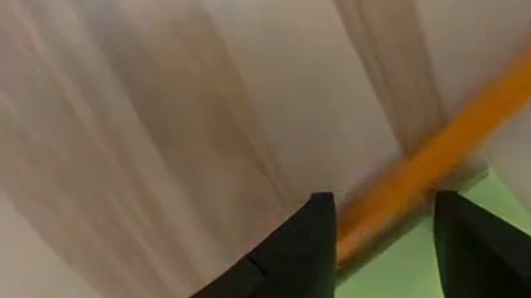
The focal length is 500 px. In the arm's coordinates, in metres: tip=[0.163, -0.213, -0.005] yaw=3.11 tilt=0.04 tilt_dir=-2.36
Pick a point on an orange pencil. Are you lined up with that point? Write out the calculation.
Orange pencil: at (373, 217)
Where the gripper would land: (379, 194)
Gap right in the picture ≈ -0.002 m
Gap up in the picture ≈ -0.005 m
Picture right, in the arm's axes = (cos(yaw), sin(yaw)) = (cos(3.11), sin(3.11)) = (-1.000, 0.032)
Picture up, in the arm's axes = (-sin(yaw), cos(yaw)) = (-0.032, -1.000)
Move = gap right × picture right + gap up × picture up = -0.002 × (-1.000, 0.032) + (-0.005) × (-0.032, -1.000) = (0.002, 0.005) m
New position = tip + move = (0.163, -0.213) + (0.002, 0.005) = (0.165, -0.208) m
Length of the move = √(0.002² + 0.005²) = 0.005 m
Lined up (within 0.02 m)? 0.005 < 0.02, so yes
